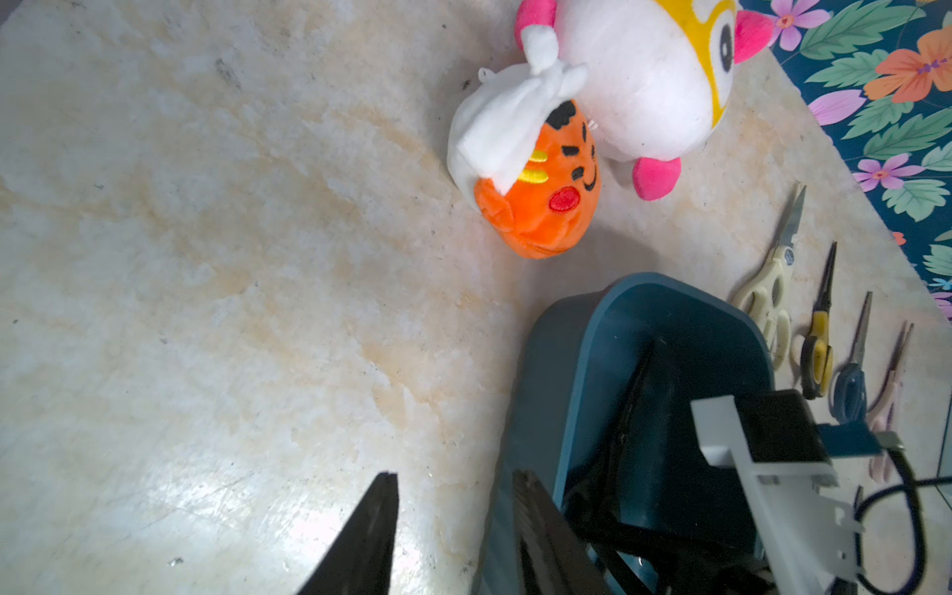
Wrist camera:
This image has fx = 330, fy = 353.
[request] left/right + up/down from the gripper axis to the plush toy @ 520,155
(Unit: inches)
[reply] right by 1.1 inches and up by 2.9 inches
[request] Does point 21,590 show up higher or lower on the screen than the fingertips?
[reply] lower
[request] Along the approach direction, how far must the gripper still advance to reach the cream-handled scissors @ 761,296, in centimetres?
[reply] 21.6 centimetres
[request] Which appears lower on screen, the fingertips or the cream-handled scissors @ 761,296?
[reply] the fingertips
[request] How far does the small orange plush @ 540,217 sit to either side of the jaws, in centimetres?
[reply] right by 4.0 centimetres
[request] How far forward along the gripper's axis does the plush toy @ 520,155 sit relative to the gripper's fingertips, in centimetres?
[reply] 10.1 centimetres
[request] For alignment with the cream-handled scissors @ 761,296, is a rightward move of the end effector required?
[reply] yes
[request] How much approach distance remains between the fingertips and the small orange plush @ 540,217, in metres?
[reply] 0.102 metres
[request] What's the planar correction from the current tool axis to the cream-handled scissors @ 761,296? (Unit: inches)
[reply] right by 11.1 inches and down by 2.0 inches
